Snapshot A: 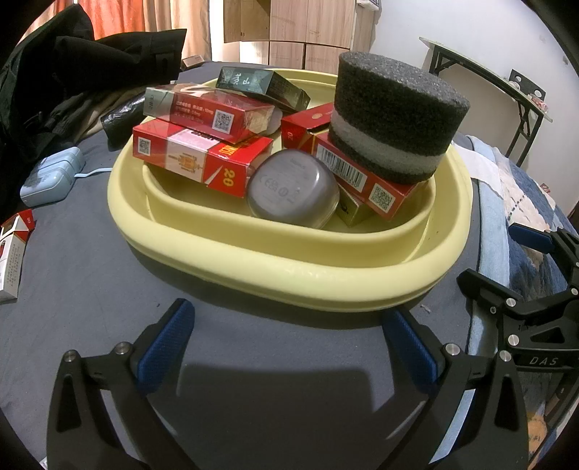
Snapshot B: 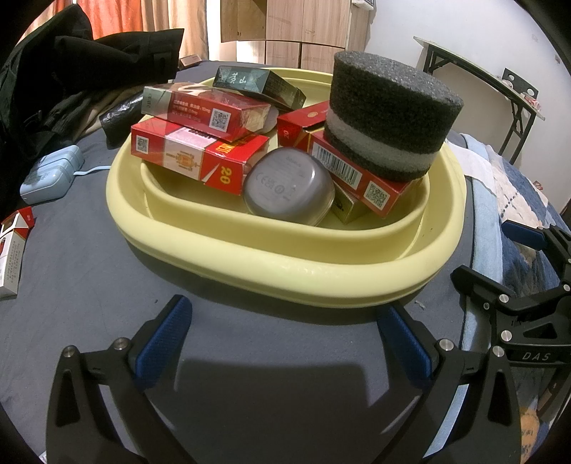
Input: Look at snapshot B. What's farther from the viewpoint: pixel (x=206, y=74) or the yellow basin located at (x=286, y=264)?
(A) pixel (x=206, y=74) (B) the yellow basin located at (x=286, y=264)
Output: (A) pixel (x=206, y=74)
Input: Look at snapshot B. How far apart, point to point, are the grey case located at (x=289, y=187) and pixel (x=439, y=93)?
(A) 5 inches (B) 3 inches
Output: (B) 3 inches
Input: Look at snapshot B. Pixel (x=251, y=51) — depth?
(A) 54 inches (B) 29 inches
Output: (A) 54 inches
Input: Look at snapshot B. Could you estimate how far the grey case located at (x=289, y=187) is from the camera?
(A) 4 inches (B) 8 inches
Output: (A) 4 inches
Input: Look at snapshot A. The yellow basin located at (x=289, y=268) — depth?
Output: 3 inches
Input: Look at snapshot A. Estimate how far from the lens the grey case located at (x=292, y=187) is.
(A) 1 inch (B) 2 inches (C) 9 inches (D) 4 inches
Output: (D) 4 inches
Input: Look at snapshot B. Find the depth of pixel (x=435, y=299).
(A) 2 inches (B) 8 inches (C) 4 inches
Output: (C) 4 inches
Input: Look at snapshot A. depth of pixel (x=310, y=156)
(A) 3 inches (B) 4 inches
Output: (B) 4 inches
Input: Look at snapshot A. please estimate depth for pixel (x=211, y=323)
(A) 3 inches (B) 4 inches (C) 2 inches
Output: (B) 4 inches
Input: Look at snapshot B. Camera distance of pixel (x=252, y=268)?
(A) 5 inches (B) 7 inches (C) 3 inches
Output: (C) 3 inches
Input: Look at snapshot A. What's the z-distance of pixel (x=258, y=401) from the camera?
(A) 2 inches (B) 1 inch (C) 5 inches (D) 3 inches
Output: (D) 3 inches
